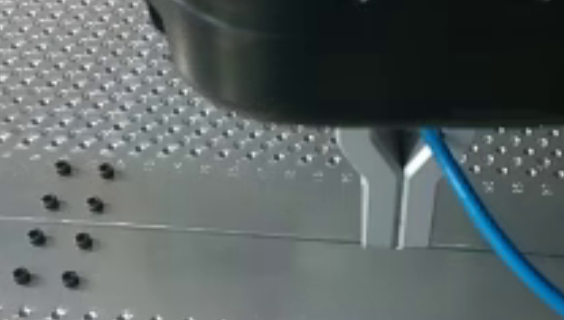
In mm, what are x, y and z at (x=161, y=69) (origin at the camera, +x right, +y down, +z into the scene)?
(-94, -71, 656)

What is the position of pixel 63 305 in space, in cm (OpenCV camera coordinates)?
(-13.3, 8.9, 51.2)

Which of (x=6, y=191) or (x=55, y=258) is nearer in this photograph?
(x=55, y=258)

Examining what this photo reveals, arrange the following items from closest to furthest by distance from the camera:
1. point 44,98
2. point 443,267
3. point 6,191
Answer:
point 443,267
point 6,191
point 44,98

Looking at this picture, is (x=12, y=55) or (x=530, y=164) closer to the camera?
(x=530, y=164)

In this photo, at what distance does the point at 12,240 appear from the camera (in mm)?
547

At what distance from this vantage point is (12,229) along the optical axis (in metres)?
0.553

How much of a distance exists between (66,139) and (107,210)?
2.99 inches

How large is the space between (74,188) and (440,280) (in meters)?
0.255

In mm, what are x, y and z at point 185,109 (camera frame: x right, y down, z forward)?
(-72, -37, 624)

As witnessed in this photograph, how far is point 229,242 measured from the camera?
21.25 inches

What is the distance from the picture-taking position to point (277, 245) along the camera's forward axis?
537 millimetres

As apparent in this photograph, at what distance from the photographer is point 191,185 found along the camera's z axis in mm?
574

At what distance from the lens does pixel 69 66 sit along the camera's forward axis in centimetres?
65.9

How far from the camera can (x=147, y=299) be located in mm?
513

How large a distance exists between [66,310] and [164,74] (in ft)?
0.706

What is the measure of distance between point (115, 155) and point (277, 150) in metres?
0.115

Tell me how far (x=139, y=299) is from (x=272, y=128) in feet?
0.562

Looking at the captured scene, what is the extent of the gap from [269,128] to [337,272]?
14.2 cm

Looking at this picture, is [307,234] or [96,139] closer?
[307,234]

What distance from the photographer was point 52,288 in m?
0.520

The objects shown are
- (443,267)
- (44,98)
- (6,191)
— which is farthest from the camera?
(44,98)

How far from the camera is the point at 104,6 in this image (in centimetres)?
70.9
